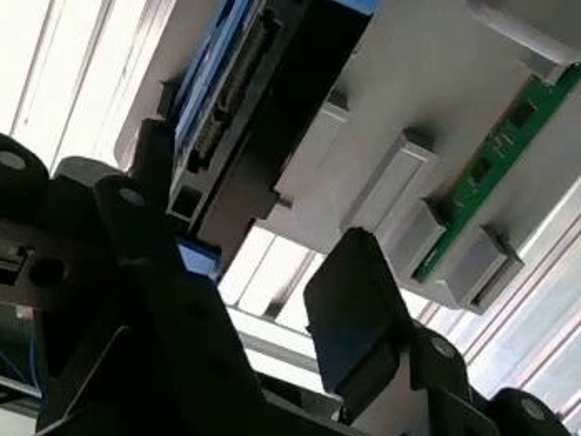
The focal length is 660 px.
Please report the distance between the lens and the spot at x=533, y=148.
roughly 32.8 cm

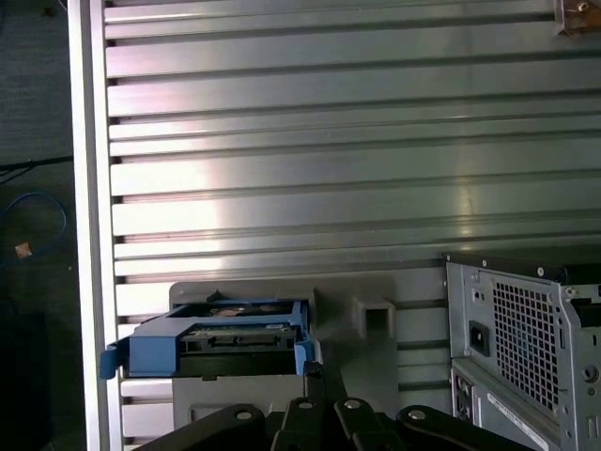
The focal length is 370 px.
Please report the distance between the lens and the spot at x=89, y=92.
roughly 37.3 cm

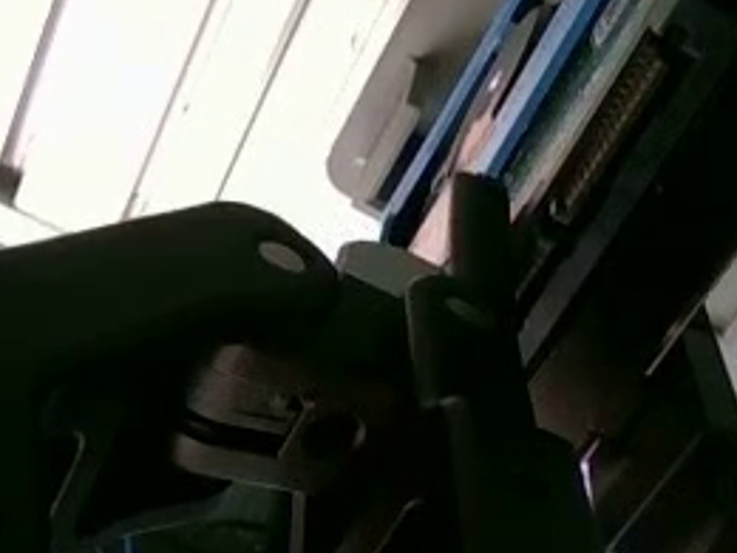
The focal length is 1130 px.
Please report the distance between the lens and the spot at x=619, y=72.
roughly 13.4 cm

